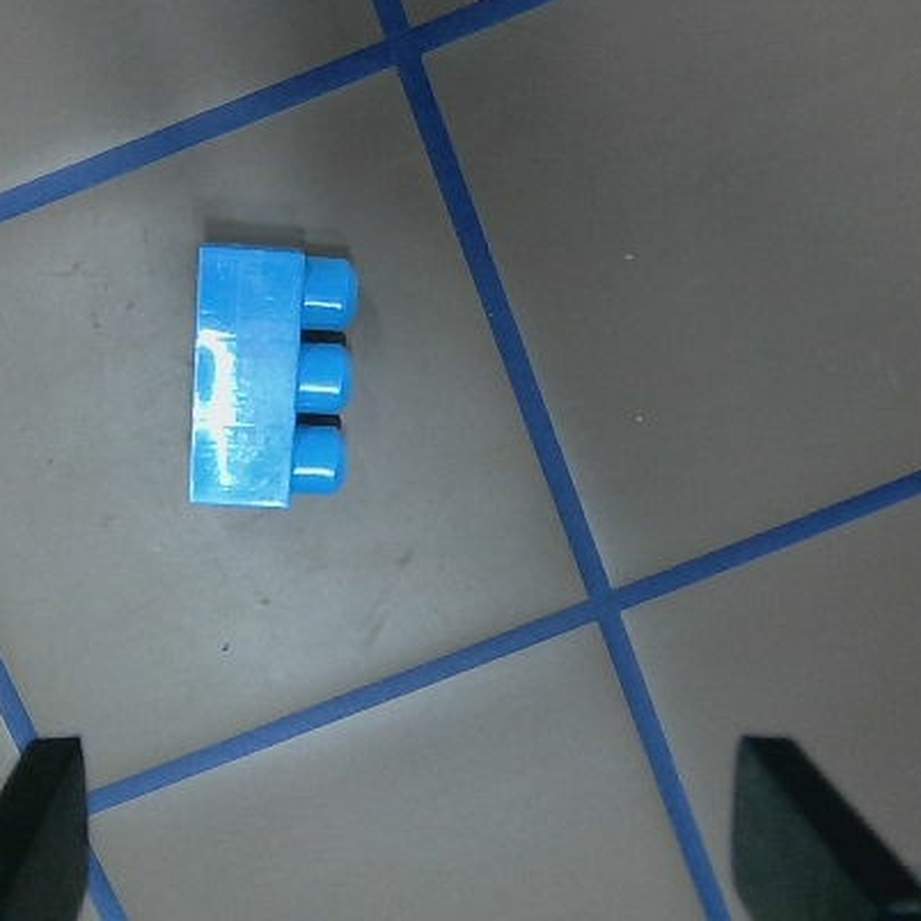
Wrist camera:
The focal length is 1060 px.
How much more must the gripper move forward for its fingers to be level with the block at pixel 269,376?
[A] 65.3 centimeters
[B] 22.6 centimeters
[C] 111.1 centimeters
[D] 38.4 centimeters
B
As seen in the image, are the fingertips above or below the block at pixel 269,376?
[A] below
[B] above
A
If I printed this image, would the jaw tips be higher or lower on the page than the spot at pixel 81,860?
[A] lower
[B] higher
B
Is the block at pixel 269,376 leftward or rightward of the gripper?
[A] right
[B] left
B
